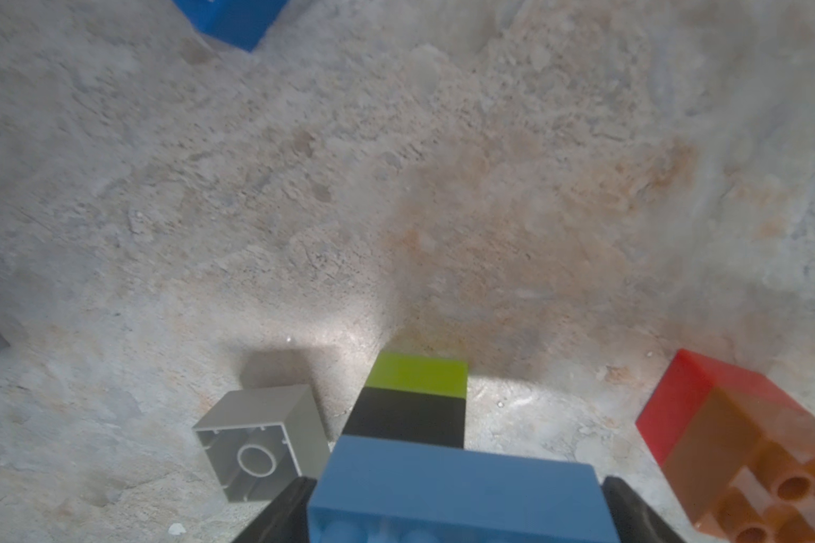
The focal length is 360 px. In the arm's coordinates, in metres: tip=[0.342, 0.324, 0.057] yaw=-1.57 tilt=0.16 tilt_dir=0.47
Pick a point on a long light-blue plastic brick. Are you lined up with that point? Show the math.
Long light-blue plastic brick: at (456, 480)
Where the gripper would land: (465, 396)
Gap right in the picture ~ 0.001 m
Gap up in the picture ~ 0.019 m, ignoring height (the point only appears below the landing spot because of the viewpoint)
Picture right, in the arm's axes = (cos(yaw), sin(yaw)) = (cos(-1.57), sin(-1.57)) = (0.001, -1.000)
Picture up, in the arm's axes = (-sin(yaw), cos(yaw)) = (1.000, 0.001)
Move = gap right * picture right + gap up * picture up = 0.001 * (0.001, -1.000) + 0.019 * (1.000, 0.001) = (0.019, -0.001) m
New position = tip + move = (0.342, 0.324) + (0.019, -0.001) = (0.361, 0.323) m
Length of the move = sqrt(0.019**2 + (-0.001)**2) = 0.019 m
Lined up (within 0.02 m)? 0.019 < 0.02, so yes
